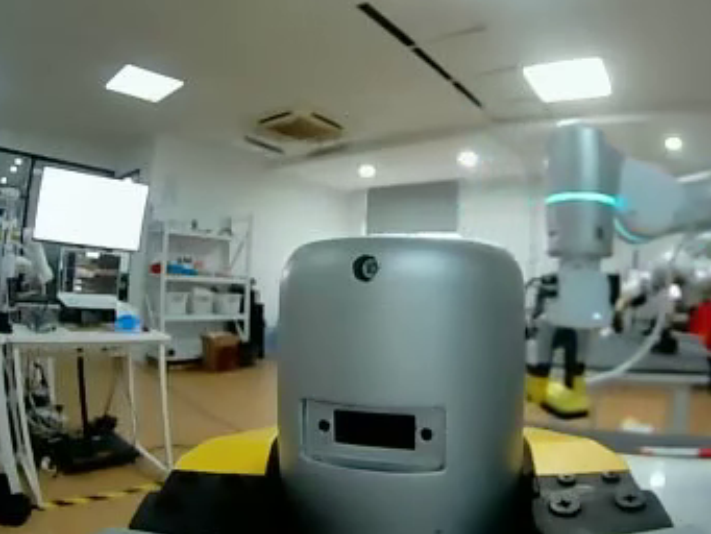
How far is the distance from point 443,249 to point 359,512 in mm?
50

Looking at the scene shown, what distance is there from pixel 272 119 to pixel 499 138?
7.767 ft

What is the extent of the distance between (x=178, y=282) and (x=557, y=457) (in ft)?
16.058

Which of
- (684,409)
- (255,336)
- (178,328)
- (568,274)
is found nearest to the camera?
(568,274)

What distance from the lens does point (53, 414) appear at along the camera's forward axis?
2126mm

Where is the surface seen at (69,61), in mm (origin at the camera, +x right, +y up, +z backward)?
(-2399, 1601, -2772)

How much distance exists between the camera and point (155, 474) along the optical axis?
1.936 m

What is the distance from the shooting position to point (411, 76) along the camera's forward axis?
3.217m

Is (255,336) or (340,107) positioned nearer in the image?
(340,107)

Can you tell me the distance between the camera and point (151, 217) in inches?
175.32

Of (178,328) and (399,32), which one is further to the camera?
(178,328)

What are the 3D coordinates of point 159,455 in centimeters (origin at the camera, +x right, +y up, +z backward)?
(-113.0, -106.5, -216.8)

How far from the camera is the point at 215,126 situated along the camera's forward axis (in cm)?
439.6

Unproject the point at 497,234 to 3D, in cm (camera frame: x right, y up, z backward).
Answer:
(165.2, 37.2, -497.3)

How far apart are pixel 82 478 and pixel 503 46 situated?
11.807ft

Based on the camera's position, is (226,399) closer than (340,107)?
Yes

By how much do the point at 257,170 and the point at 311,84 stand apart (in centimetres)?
213.2

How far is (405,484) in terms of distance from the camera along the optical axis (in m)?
0.070

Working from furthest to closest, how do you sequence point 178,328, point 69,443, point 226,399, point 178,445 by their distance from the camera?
point 178,328
point 226,399
point 178,445
point 69,443

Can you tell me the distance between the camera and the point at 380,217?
595.3cm

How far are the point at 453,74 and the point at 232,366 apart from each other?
3551mm

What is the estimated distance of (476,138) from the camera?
4.366 metres

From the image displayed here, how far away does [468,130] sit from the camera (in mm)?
4227
